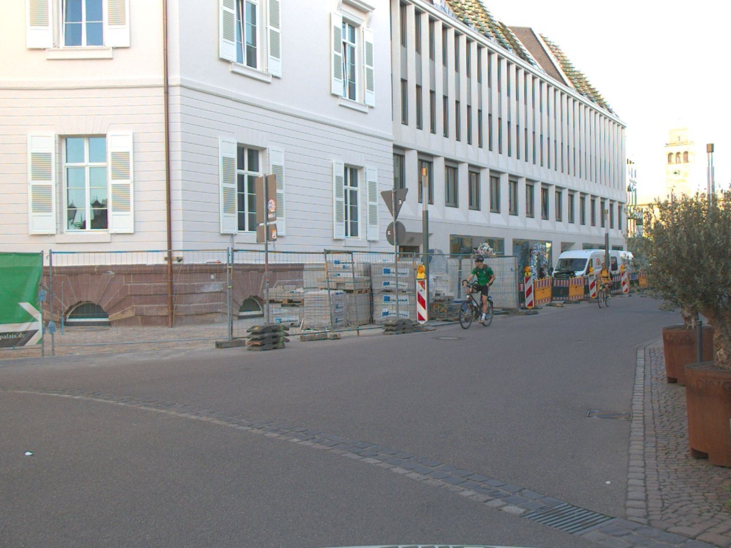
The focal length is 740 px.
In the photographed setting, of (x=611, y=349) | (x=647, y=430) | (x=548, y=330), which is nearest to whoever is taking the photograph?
(x=647, y=430)

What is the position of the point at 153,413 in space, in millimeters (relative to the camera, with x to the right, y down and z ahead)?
(-2338, 1468, 8309)

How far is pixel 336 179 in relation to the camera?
27.0 metres

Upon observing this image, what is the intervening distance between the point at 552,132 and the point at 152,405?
142ft

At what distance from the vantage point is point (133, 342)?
17923mm

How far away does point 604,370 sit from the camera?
11.7 metres

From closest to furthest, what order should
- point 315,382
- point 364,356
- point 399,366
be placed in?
point 315,382 < point 399,366 < point 364,356

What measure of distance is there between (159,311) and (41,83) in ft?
22.7

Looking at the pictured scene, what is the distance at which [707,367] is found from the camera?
6380 millimetres

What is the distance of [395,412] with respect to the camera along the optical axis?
335 inches

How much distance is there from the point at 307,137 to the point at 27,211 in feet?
30.1

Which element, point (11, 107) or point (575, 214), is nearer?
point (11, 107)

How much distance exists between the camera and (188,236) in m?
21.4

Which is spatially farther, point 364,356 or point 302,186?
point 302,186

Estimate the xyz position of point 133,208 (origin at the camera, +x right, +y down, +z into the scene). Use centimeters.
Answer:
(-656, -178, 2139)

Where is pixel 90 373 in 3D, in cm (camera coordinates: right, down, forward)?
(-419, 145, 1155)

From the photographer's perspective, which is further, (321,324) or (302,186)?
(302,186)

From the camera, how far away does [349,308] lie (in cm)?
2090

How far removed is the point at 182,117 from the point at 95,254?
4.49 meters

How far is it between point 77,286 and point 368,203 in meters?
11.5

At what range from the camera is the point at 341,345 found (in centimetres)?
1497

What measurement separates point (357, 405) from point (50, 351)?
9.54m

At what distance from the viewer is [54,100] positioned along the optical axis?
70.7 ft
